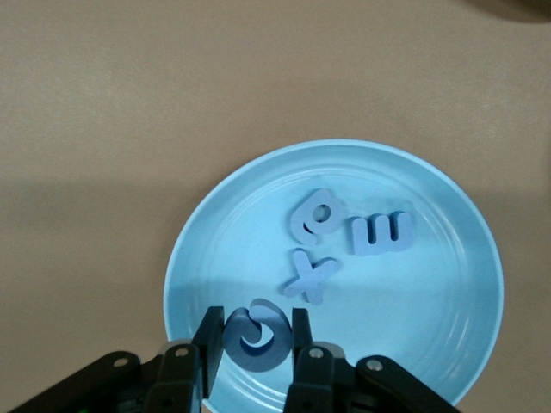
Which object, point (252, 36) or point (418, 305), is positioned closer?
point (252, 36)

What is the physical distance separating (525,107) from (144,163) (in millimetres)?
234

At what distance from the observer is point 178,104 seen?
0.648ft

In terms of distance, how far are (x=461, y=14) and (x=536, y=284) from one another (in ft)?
0.58

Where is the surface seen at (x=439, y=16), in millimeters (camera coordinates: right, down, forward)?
(93, -111, 190)

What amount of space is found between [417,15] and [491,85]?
0.199 ft

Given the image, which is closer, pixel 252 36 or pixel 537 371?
pixel 252 36

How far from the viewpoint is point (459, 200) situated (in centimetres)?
18.3

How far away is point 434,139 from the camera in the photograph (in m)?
0.20

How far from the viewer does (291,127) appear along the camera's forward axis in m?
0.20

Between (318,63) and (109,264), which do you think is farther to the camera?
(109,264)

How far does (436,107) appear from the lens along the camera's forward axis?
199 mm

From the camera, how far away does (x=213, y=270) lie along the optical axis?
20.7 cm

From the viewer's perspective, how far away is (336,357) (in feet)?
0.41

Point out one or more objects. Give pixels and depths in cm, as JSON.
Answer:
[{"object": "round blue letter", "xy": [256, 334], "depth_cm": 15.1}]

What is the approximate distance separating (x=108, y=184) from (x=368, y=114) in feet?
0.54

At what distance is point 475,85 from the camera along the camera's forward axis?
19.7 cm

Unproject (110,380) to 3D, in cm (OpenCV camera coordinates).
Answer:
(-5.3, 5.4, 10.4)
